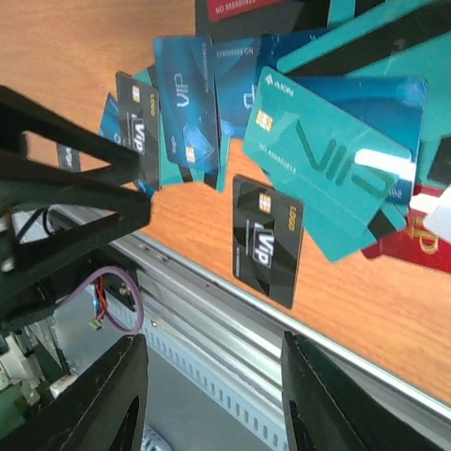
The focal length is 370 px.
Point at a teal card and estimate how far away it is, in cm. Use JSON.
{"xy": [319, 154], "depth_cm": 18.3}
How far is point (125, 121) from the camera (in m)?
0.303
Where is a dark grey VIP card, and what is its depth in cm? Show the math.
Position in the image: (137, 98)
Edges: (136, 80), (144, 181)
Apparent size = sqrt((144 - 136)**2 + (181 - 80)**2) = 101 px
Real size ~ 8.2 cm
Distance from the camera = focal length * real size / apparent size = 370 * 8.2 / 101 = 30.0 cm
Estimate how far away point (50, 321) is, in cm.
82.7
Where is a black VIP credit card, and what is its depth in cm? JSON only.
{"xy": [267, 216], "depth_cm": 23.2}
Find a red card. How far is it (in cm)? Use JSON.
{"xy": [413, 244], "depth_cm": 17.1}
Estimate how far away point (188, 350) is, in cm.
37.5
